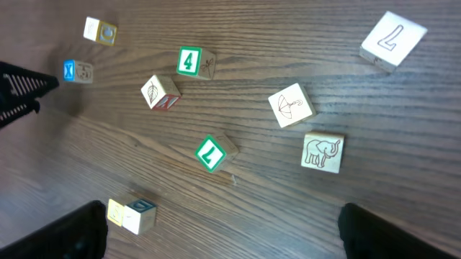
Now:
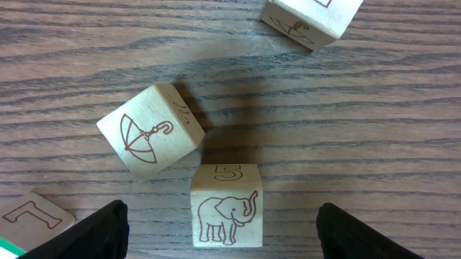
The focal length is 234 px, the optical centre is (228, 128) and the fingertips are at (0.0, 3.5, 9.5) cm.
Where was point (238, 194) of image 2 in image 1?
[329, 140]
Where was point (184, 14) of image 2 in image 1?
[315, 52]
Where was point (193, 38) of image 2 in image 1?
[318, 64]
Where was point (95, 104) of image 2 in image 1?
[262, 93]
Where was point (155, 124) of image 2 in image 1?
[294, 100]
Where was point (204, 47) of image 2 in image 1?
[323, 68]
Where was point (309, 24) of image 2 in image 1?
[381, 59]
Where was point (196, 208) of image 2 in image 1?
[306, 144]
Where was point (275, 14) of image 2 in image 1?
[365, 53]
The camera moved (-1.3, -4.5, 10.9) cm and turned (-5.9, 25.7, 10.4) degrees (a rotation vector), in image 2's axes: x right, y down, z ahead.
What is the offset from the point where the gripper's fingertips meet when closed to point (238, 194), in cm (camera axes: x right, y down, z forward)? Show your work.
In image 1: (329, 140)
Lens distortion: small
With the camera's turn undone = (329, 140) rotated by (5.9, -25.7, -10.4) degrees = (217, 108)
Disparity in y = 108 - 194 = -86 px
Pixels from centre = 108 - 128 = -20 px
Depth = (focal length * move down - pixels from centre * move ahead) / disparity = (234 * (-4.5) - (-20) * 10.9) / (-86) = (-1053 - (-218)) / (-86) = -835 / (-86) = 9.7 cm
Right of the camera = (x - centre x) * depth / focal length = (238 - 228) * 9.7 / 234 = 0.4 cm
Down from the camera = (y - centre y) * depth / focal length = (194 - 128) * 9.7 / 234 = 2.7 cm
Offset = (right, down, depth) - fingertips = (0.4, 2.7, 9.7) - (0.0, 3.5, 9.5) = (0.4, -0.8, 0.2) cm
Is that point where the fingertips would close? yes
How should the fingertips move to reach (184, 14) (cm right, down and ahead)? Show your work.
In image 1: (315, 52)
Lens distortion: small, but the parallax is too slight for a reliable depth
Depth by eye ~ 11.2 cm
Right of the camera = (x - centre x) * depth / focal length = (184 - 228) * 11.2 / 234 = -2.1 cm
Down from the camera = (y - centre y) * depth / focal length = (14 - 128) * 11.2 / 234 = -5.5 cm
Offset = (right, down, depth) - fingertips = (-2.1, -5.5, 11.2) - (0.0, 3.5, 9.5) = (-2.1, -9.0, 1.7) cm
Is that point where the fingertips would close? no
